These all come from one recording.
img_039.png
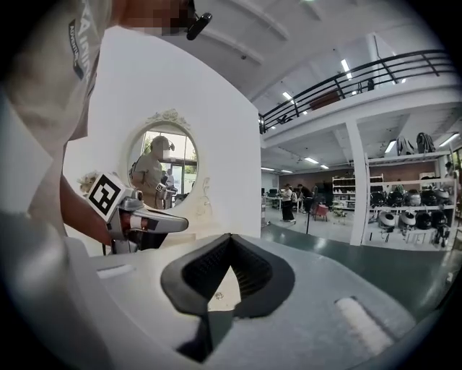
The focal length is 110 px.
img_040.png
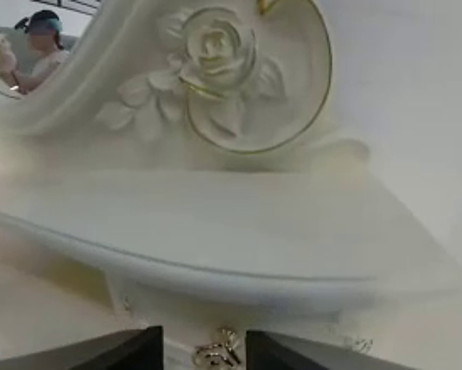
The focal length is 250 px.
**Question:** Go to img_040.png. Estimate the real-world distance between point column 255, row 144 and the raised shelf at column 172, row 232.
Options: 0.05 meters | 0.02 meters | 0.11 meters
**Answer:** 0.11 meters

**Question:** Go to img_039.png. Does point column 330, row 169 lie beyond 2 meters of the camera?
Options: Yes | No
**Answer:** Yes

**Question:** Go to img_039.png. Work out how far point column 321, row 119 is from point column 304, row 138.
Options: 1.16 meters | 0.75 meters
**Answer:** 0.75 meters

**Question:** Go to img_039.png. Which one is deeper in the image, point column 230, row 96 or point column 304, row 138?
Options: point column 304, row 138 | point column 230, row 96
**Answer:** point column 304, row 138

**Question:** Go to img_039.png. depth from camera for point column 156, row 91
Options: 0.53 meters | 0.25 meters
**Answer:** 0.53 meters

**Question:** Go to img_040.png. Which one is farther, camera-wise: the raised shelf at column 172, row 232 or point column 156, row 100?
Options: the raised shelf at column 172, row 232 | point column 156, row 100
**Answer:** point column 156, row 100

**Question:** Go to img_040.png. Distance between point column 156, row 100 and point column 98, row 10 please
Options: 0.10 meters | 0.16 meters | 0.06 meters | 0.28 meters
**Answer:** 0.10 meters

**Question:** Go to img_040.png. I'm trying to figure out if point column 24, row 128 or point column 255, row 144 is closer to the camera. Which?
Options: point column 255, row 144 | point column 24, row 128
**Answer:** point column 255, row 144

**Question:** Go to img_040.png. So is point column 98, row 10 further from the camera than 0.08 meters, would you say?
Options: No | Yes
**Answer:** Yes

